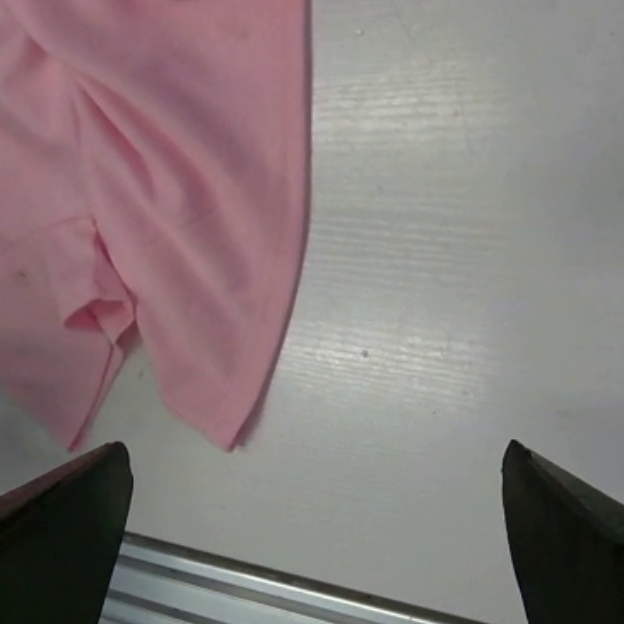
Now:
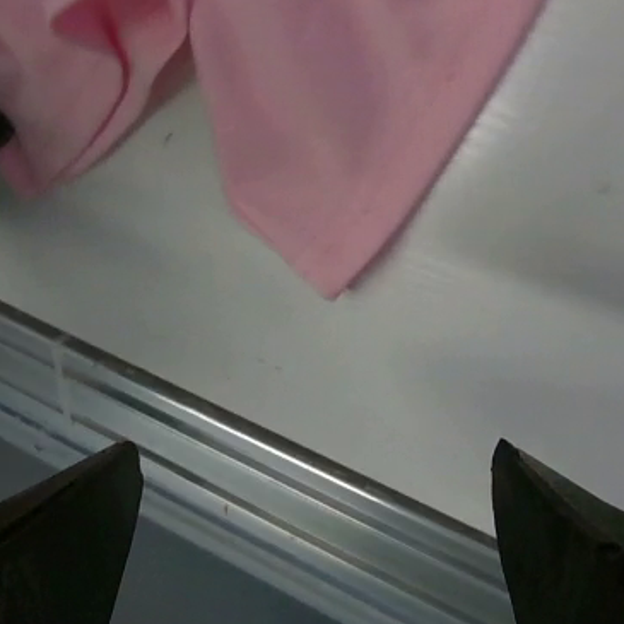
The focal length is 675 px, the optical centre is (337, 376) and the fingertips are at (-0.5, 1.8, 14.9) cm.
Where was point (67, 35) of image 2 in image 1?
[74, 327]
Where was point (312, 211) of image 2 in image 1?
[210, 400]
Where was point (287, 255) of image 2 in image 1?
[201, 430]
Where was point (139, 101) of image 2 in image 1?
[119, 356]
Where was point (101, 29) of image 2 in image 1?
[91, 321]
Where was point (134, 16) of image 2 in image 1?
[106, 313]
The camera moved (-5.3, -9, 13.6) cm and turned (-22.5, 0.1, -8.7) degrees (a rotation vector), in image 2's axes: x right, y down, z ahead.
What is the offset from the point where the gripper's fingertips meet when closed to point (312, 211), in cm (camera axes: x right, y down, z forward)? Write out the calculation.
In image 1: (210, 400)
Lens distortion: small
Without the rotation = (210, 400) rotated by (22.5, -0.1, 8.7) degrees = (218, 103)
Shift in y = 103 - 211 = -108 px
Pixels from centre = 103 - 376 = -273 px
Depth = (focal length * move down - pixels from centre * move ahead) / shift = (675 * (-9) - (-273) * 13.6) / (-108) = (-6075 - (-3712.8)) / (-108) = -2362.2 / (-108) = 21.9 cm
Right of the camera = (x - centre x) * depth / focal length = (312 - 337) * 21.9 / 675 = -0.8 cm
Down from the camera = (y - centre y) * depth / focal length = (211 - 376) * 21.9 / 675 = -5.4 cm
From the fingertips = (right, down, depth) - fingertips = (-0.8, -5.4, 21.9) - (-0.5, 1.8, 14.9) = (-0.3, -7.2, 7.0) cm
Would the fingertips close on that exact spot? no
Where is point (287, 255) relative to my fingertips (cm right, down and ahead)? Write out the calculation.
In image 1: (201, 430)
Lens distortion: small
Without the rotation = (201, 430) rotated by (22.5, -0.1, 8.7) degrees = (206, 135)
Shift in y = 135 - 255 = -120 px
Pixels from centre = 135 - 376 = -241 px
Depth = (focal length * move down - pixels from centre * move ahead) / shift = (675 * (-9) - (-241) * 13.6) / (-120) = (-6075 - (-3277.6)) / (-120) = -2797.4 / (-120) = 23.3 cm
Right of the camera = (x - centre x) * depth / focal length = (287 - 337) * 23.3 / 675 = -1.7 cm
Down from the camera = (y - centre y) * depth / focal length = (255 - 376) * 23.3 / 675 = -4.2 cm
From the fingertips = (right, down, depth) - fingertips = (-1.7, -4.2, 23.3) - (-0.5, 1.8, 14.9) = (-1.2, -6.0, 8.4) cm
Would the fingertips close on that exact spot? no
